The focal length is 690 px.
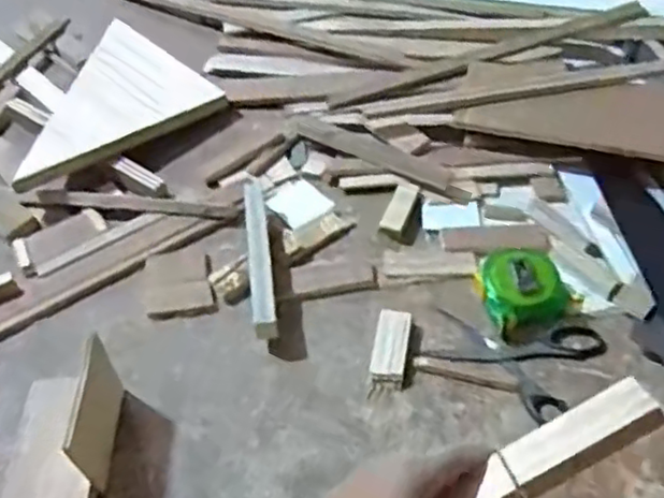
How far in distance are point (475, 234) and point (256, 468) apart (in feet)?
1.00

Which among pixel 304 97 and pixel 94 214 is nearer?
pixel 94 214

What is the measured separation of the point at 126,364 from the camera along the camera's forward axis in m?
0.61

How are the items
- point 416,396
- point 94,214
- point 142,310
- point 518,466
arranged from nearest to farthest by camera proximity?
1. point 518,466
2. point 416,396
3. point 142,310
4. point 94,214

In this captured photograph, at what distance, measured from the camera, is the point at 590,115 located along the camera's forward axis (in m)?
0.75

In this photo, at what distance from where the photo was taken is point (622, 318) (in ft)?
1.96

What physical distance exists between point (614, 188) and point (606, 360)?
19.7cm

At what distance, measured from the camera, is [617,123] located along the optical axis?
2.429ft

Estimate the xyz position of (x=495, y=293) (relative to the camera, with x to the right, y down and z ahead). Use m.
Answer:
(0.142, 0.039, 0.600)

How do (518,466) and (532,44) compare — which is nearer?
(518,466)

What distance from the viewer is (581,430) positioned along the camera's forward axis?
0.40 meters

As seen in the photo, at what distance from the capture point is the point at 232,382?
0.58 m

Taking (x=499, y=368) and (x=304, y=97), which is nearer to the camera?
(x=499, y=368)

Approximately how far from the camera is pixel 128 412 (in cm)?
57.2

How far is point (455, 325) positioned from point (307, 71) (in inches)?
14.89

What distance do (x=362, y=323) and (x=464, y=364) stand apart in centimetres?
9.4

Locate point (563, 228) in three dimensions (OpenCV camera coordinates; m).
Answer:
(0.225, -0.020, 0.672)

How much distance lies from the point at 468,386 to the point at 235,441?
0.632 feet

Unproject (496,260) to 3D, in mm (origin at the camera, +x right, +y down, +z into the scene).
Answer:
(147, 10, 615)

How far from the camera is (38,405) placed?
1.850 feet

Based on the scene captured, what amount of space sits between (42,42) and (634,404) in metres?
0.82

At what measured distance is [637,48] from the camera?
81.7cm

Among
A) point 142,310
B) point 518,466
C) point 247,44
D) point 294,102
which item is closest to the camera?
point 518,466
